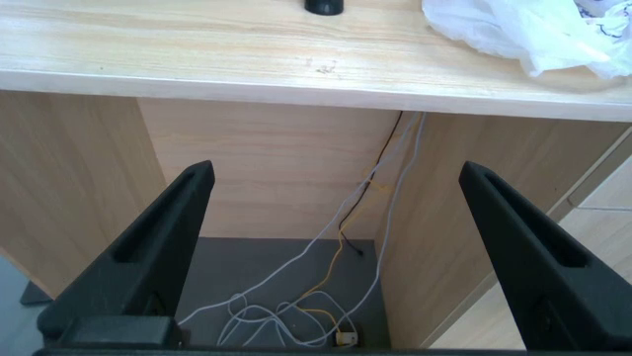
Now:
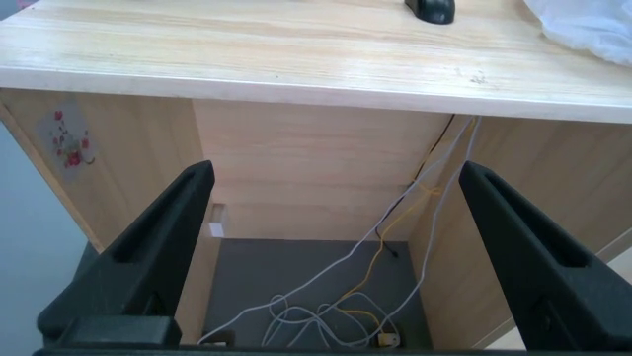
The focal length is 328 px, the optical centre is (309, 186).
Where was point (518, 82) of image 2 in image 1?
[376, 73]
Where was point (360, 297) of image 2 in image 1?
[321, 295]
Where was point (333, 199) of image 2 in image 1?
[291, 197]
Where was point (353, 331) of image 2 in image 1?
[310, 330]
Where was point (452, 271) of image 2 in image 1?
[405, 269]
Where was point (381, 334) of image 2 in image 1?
[338, 333]
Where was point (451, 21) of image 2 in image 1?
[339, 12]
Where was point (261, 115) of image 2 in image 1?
[206, 112]
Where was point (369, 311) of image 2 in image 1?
[327, 309]
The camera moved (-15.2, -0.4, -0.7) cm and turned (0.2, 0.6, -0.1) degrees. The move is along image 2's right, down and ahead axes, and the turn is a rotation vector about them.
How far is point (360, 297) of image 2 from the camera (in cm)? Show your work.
Match in image 1: (321, 295)
Lens distortion: small
Corrected for the turn = (321, 295) rotated by (-0.2, -0.6, 0.1) degrees = (317, 296)
Disparity in x = 317 - 360 = -43 px
Pixels from centre = 317 - 309 = 8 px
Depth = (focal length * move right - pixels from centre * move ahead) / disparity = (328 * (-15.2) - 8 * (-0.7)) / (-43) = (-4985.6 - (-5.6)) / (-43) = -4980 / (-43) = 115.8 cm
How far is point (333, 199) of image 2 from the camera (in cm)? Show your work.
Match in image 1: (291, 197)
Lens distortion: small
Corrected for the turn = (291, 197) rotated by (-0.2, -0.6, 0.1) degrees = (288, 198)
Disparity in x = 288 - 333 = -45 px
Pixels from centre = 288 - 309 = -21 px
Depth = (focal length * move right - pixels from centre * move ahead) / disparity = (328 * (-15.2) - (-21) * (-0.7)) / (-45) = (-4985.6 - 14.7) / (-45) = -5000.3 / (-45) = 111.1 cm
